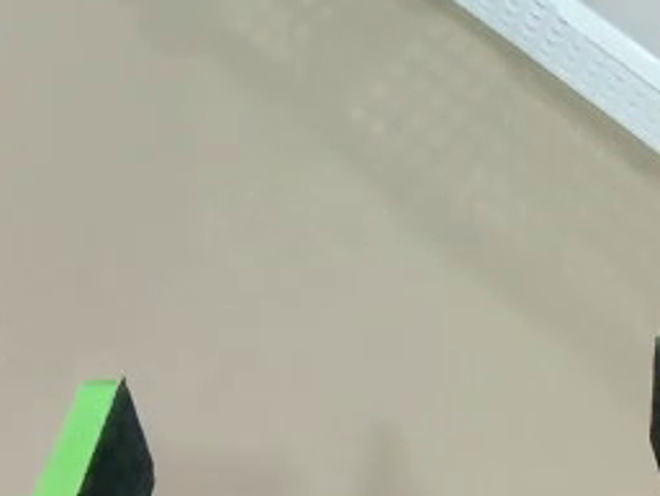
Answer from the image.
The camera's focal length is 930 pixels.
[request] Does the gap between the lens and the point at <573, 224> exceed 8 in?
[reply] Yes
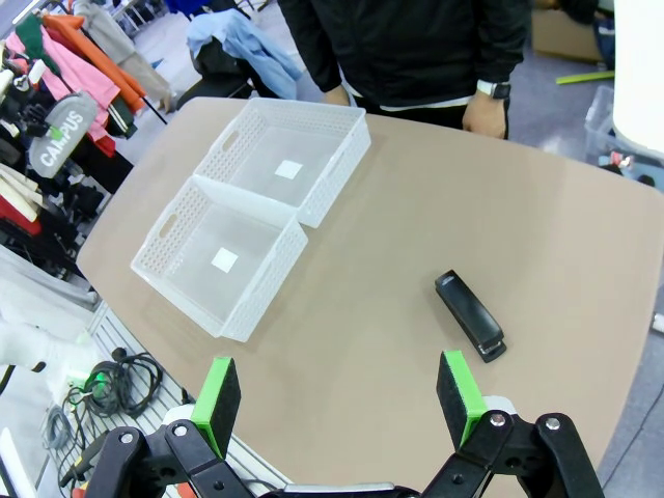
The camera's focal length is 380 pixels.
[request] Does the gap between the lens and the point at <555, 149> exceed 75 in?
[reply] No
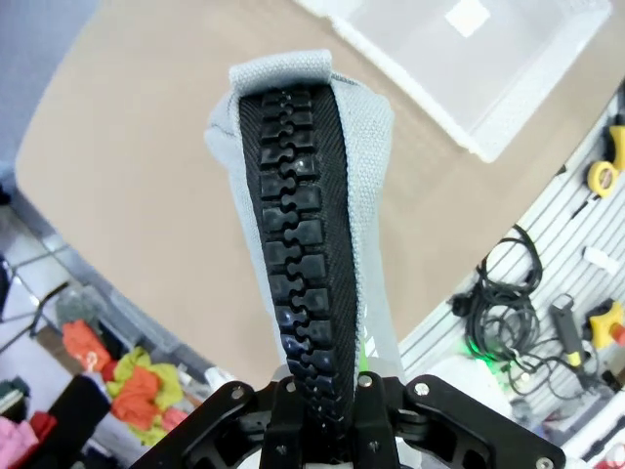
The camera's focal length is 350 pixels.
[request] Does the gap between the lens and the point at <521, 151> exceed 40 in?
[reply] No
